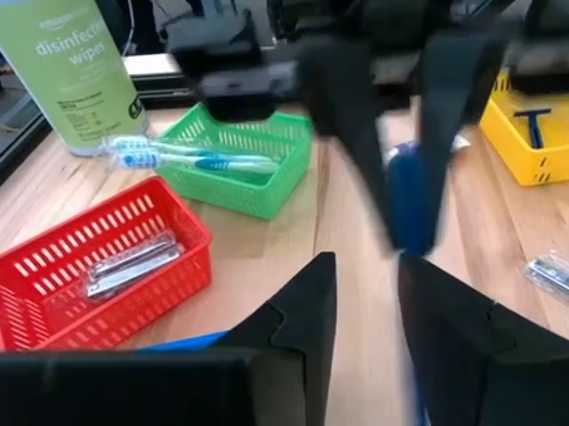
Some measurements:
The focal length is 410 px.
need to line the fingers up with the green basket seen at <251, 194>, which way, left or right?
left

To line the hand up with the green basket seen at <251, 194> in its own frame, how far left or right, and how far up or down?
left 8.5cm, down 6.4cm

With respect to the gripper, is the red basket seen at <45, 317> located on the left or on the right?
left

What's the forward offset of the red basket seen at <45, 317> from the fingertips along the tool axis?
18.5cm

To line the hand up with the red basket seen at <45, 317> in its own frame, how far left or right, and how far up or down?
left 25.0cm, down 14.8cm

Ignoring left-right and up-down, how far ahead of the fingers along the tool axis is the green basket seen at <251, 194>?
25.6cm

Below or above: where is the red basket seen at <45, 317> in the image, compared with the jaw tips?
below

